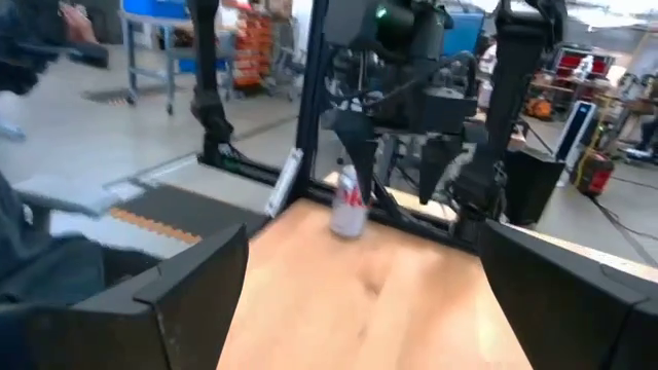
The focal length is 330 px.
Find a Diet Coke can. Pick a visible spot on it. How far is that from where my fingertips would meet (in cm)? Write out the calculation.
Where the fingertips would meet: pixel (360, 240), depth ≈ 10.9 cm
Diet Coke can: pixel (351, 209), depth ≈ 59.7 cm
Ahead = object depth - fingertip depth = 59.7 - 10.9 = 48.8 cm
Right of the fingertips ≈ 3.1 cm
Down from the fingertips ≈ 2.6 cm
Distance = sqrt(ahead^2 + right^2 + down^2) = sqrt(48.8^2 + 3.1^2 + 2.6^2) = 49.0 cm
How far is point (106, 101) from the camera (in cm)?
390.2
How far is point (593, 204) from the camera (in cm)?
329.2
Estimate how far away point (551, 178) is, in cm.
260.2
